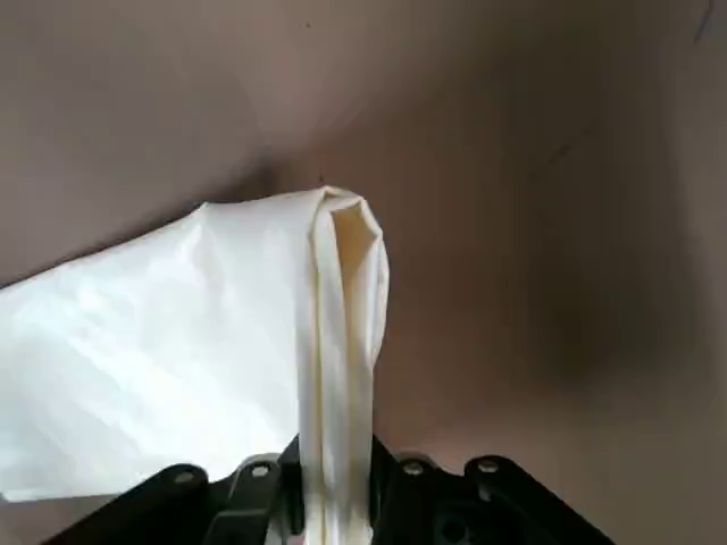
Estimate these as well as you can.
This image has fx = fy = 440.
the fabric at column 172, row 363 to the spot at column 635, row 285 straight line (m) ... 0.34
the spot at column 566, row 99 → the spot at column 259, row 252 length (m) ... 0.20
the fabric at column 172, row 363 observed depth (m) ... 0.36
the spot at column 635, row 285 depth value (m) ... 0.24
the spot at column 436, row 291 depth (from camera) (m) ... 0.27
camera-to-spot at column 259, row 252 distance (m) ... 0.29
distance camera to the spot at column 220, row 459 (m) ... 0.40
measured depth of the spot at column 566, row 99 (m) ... 0.21
